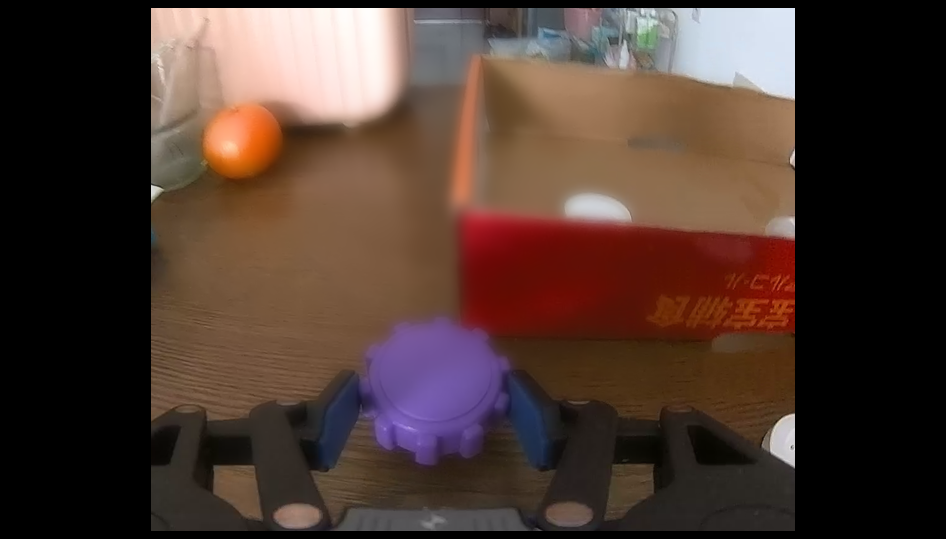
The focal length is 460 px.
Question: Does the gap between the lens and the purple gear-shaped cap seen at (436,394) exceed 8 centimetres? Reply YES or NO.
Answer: YES.

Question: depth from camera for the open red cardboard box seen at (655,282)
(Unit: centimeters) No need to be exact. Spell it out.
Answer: Nineteen centimetres.

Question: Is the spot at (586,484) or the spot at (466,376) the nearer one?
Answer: The spot at (586,484).

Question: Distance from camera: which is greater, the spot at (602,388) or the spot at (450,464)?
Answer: The spot at (602,388).

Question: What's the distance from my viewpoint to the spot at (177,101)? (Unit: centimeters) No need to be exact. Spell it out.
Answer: Thirty-one centimetres.

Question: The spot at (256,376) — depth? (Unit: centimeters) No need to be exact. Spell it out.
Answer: Twenty centimetres.

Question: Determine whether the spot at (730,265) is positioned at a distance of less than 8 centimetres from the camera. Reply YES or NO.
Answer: NO.

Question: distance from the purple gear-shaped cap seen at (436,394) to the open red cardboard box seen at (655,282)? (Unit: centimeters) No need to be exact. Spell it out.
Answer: Eleven centimetres.

